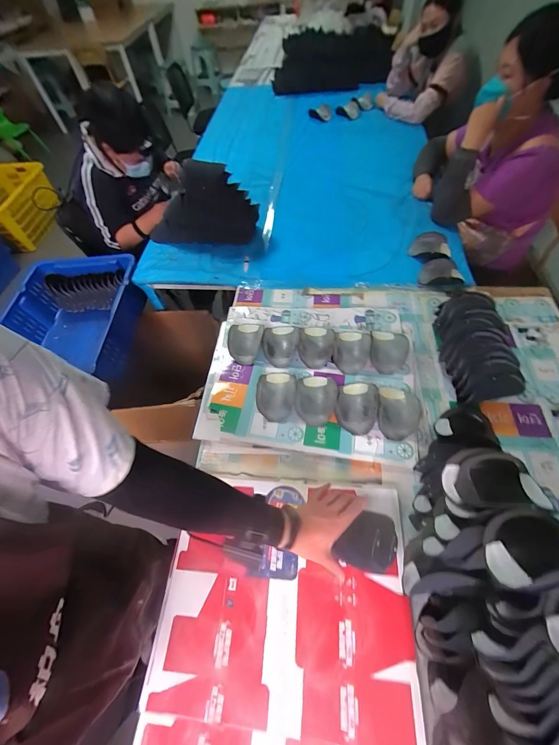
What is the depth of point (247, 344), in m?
0.85
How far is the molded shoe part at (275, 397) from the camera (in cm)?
76.5
